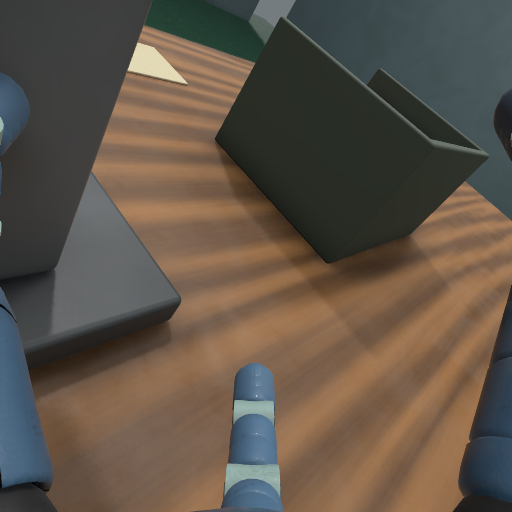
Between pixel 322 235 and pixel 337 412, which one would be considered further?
pixel 322 235

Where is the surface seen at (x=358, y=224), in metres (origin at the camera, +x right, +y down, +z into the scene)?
(0.104, -0.032, 0.410)

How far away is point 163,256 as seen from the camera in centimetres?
31.3

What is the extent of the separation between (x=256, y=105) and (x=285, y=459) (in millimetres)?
370

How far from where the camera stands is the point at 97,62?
0.474 feet

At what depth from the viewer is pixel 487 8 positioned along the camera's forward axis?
4494 mm

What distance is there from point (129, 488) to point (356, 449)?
0.523 ft

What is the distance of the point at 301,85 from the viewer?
0.425 meters

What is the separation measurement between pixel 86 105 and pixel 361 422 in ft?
0.899

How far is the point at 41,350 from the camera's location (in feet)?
0.629

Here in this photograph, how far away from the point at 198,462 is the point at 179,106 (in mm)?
446

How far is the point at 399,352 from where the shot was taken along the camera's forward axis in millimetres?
394

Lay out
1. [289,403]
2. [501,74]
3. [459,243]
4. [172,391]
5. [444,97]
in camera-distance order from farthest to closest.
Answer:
[444,97] → [501,74] → [459,243] → [289,403] → [172,391]

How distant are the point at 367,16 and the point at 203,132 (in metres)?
5.864

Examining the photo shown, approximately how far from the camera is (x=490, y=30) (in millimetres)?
4509

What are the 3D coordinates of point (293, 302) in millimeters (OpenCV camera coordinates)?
(34, 42, 360)

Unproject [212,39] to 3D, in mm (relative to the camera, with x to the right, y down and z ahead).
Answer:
(-488, -2428, 4510)

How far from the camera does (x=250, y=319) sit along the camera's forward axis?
12.40 inches

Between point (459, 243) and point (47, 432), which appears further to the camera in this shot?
point (459, 243)

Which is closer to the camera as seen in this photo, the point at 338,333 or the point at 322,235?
the point at 338,333

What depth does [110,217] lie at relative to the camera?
10.80 inches

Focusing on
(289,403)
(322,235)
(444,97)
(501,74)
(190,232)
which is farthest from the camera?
(444,97)

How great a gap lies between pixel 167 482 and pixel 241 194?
12.22 inches
